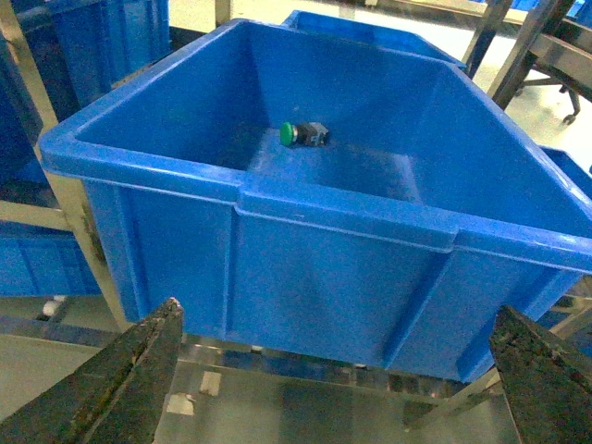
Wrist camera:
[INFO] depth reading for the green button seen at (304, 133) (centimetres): 61.4
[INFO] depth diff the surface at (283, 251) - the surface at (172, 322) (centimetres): 13.1
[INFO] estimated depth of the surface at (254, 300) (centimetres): 26.2
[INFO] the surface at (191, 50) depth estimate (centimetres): 40.5
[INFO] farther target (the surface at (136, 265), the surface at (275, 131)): surface at (275, 131)
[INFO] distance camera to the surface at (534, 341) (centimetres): 8.3
